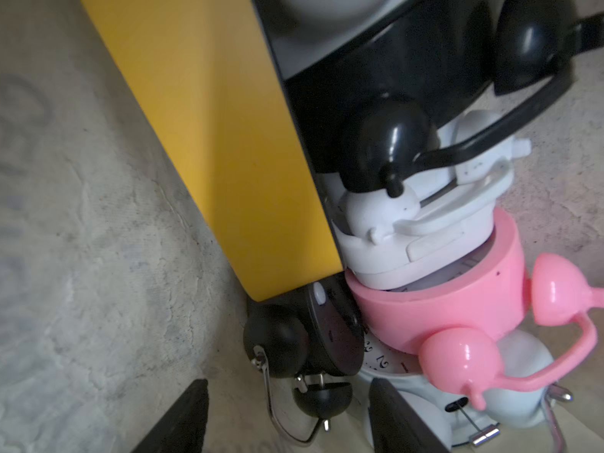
> how much distance between gripper fingers and the yellow slab at x=189, y=51
about 10.9 centimetres
